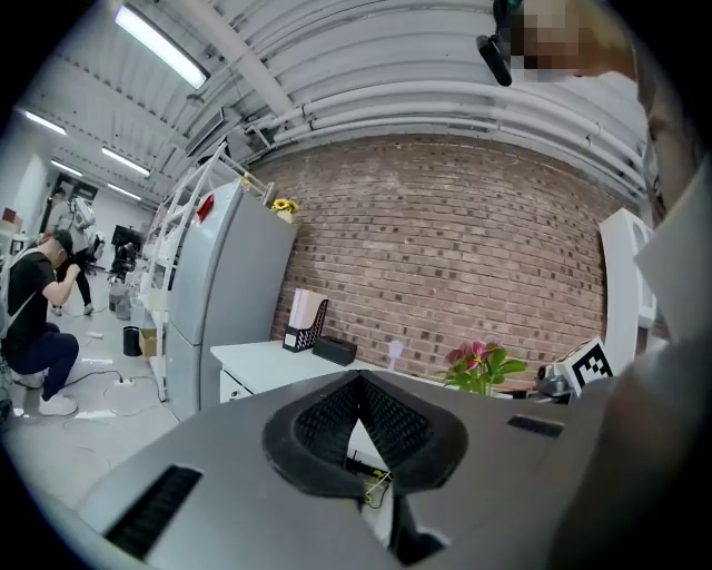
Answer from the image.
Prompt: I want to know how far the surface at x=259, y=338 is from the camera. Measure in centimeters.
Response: I'd say 102.0 centimeters.

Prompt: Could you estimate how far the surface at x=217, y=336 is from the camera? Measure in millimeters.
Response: Close to 729 millimeters.

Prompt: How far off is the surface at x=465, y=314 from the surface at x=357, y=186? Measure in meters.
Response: The distance is about 1.165 meters.

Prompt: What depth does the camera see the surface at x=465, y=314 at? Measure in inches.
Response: Maybe 32.0 inches.

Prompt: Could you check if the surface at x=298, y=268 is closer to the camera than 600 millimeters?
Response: no

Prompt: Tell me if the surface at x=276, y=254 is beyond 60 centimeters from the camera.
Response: yes

